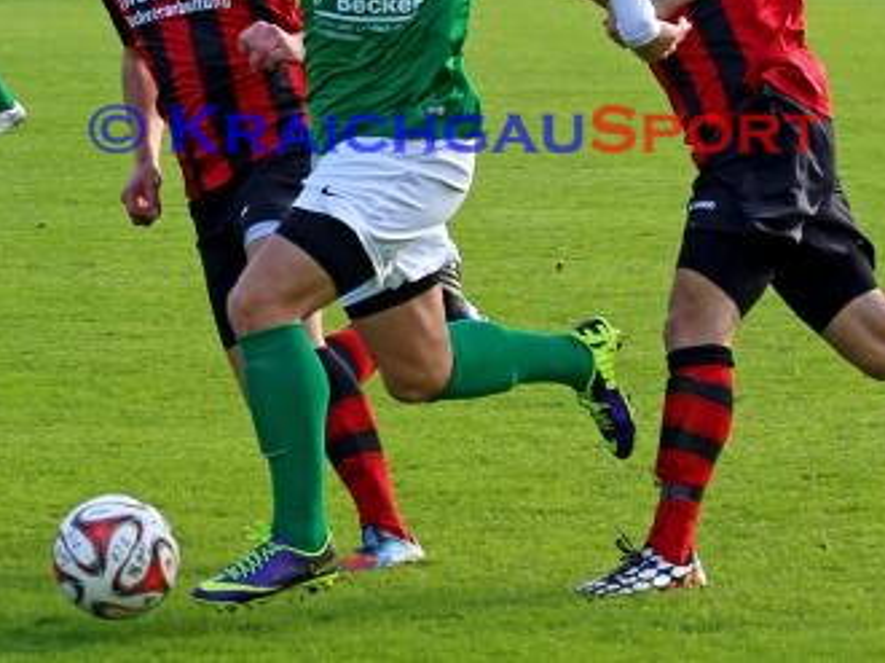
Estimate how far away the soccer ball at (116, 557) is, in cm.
1112.5
